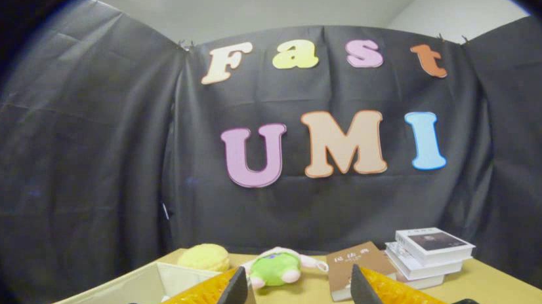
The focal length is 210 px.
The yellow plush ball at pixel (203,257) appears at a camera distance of 53.6 cm.
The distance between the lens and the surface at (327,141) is 92.6 cm.
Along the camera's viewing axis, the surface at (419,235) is 53.1 cm out.
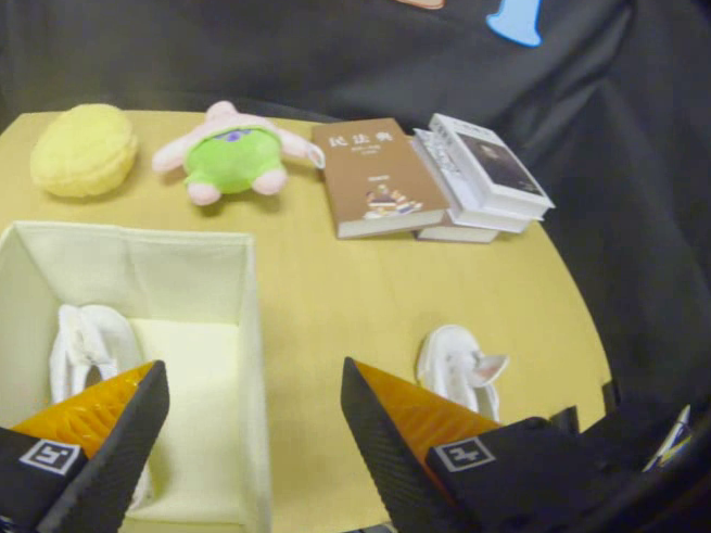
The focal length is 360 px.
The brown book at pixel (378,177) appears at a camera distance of 54.5 cm.
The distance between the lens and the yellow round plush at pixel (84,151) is 34.5 cm.
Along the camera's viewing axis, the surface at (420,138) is 68.2 cm out.
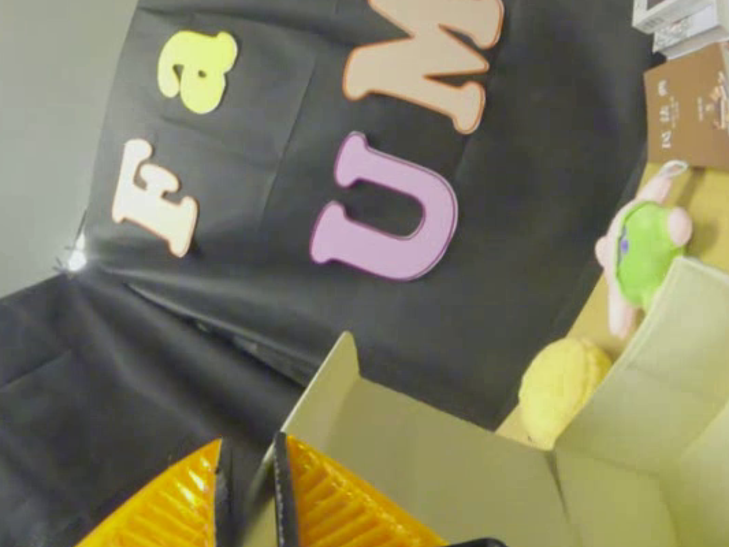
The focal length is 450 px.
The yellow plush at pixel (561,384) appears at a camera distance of 55.5 cm.
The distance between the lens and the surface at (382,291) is 102.3 cm.
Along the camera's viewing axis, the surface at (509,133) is 87.2 cm out.
